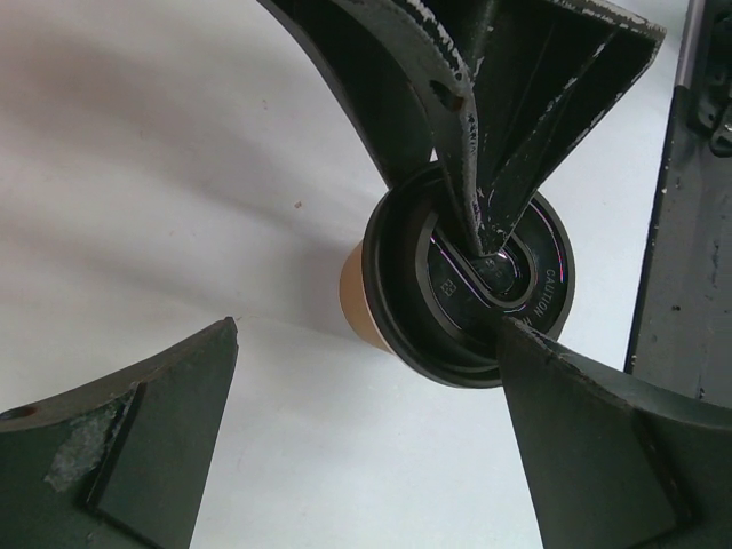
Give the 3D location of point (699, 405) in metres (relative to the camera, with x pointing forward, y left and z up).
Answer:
(0.078, -0.058, -0.022)

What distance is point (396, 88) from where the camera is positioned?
0.15m

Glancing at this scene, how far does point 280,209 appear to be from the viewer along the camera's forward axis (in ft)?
0.81

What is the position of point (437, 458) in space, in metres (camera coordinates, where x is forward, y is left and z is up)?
(0.254, -0.039, -0.103)

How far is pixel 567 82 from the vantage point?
0.11m

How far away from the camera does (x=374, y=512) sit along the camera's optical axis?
0.24 metres

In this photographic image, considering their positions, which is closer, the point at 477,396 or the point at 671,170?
the point at 477,396

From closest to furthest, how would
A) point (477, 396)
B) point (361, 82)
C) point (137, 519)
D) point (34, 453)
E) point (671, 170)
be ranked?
1. point (34, 453)
2. point (137, 519)
3. point (361, 82)
4. point (477, 396)
5. point (671, 170)

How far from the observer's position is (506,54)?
0.350 feet

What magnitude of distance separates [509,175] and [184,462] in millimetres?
118

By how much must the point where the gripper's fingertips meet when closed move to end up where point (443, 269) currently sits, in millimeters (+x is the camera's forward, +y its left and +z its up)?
(3, -27, 21)

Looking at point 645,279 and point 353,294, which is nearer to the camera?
point 353,294

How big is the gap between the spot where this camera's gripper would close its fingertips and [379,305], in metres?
0.01

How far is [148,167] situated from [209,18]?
0.308ft

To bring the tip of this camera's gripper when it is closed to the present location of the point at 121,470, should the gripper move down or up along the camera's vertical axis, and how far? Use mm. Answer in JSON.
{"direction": "down", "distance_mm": 18}

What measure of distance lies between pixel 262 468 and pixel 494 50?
0.686 feet

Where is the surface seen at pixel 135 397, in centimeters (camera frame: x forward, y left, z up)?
(8.6, 4.5, -2.3)

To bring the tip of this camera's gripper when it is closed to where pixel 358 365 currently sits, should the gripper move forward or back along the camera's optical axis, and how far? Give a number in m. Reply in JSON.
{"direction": "forward", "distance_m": 0.099}

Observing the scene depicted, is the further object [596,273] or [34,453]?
[596,273]

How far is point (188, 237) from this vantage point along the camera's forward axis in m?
0.23

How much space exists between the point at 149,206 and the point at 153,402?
160mm

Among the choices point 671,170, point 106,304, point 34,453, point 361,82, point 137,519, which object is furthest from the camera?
point 671,170

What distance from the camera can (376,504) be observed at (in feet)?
0.79

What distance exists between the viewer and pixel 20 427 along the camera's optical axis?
0.216 ft

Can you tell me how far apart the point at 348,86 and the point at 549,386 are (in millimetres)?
109

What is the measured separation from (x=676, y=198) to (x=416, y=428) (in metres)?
0.27

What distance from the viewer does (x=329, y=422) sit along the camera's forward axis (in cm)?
23.9
